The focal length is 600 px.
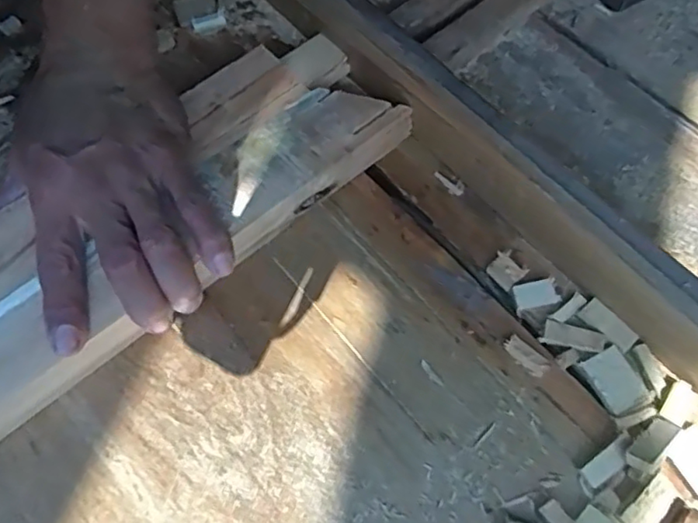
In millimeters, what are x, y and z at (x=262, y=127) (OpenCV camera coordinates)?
(-52, -81, 364)

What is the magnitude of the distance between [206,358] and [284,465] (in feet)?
0.24

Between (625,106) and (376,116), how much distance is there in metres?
0.17

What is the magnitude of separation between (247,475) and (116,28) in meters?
0.25

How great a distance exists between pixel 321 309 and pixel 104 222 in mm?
124

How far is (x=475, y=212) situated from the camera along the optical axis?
364 mm

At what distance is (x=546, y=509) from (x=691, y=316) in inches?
4.56

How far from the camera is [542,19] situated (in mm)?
427

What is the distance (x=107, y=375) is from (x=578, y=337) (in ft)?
0.85

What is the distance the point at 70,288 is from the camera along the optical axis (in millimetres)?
315

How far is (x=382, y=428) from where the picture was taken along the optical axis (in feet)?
1.04

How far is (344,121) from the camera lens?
0.36m

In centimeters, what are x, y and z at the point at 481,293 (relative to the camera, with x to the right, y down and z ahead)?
(7.7, 1.9, 34.4)

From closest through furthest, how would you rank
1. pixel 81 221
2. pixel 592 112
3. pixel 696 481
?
1. pixel 696 481
2. pixel 81 221
3. pixel 592 112

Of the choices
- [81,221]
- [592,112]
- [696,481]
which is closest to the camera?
[696,481]

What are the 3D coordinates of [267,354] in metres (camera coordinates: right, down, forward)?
(-0.045, 0.052, 0.339)

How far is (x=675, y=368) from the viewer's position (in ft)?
1.01

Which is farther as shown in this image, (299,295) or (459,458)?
(299,295)

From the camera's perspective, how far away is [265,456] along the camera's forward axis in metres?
0.32

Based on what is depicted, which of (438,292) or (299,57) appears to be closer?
(438,292)

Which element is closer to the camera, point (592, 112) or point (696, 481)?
point (696, 481)

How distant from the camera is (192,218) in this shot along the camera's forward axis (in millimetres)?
326

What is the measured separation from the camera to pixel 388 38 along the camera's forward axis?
0.36 metres
